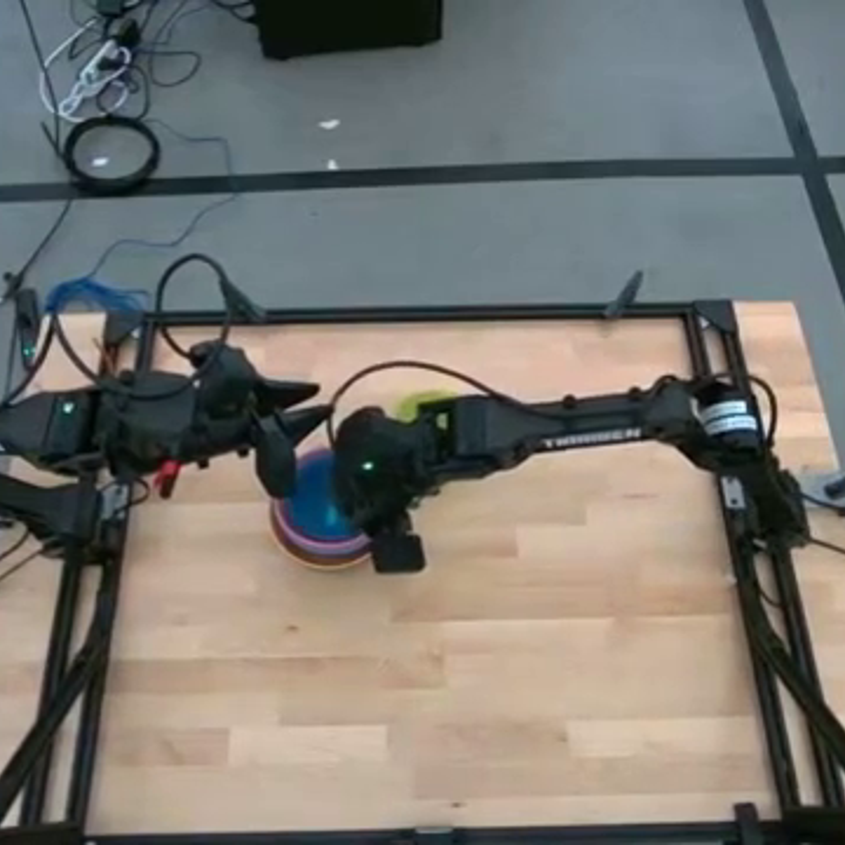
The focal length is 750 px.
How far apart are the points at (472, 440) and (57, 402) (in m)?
0.38
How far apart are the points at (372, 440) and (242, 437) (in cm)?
12.6
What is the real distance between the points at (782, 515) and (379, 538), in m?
0.48
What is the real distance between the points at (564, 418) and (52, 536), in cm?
61.8
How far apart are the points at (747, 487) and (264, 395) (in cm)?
53.7
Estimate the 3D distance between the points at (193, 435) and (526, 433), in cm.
31.5
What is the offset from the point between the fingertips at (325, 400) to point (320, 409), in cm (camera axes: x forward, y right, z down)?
-2.6, -0.2, 1.0
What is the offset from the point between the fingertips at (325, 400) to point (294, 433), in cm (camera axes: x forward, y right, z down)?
-3.6, -2.7, 3.4
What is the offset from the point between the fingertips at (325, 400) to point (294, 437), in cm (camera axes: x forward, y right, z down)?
-3.5, -2.7, 3.9
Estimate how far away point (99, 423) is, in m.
0.66
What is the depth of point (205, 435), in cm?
70.9
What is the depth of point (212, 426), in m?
0.70
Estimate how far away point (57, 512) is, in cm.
89.5
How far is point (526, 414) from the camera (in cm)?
71.9
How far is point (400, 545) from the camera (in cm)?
82.5
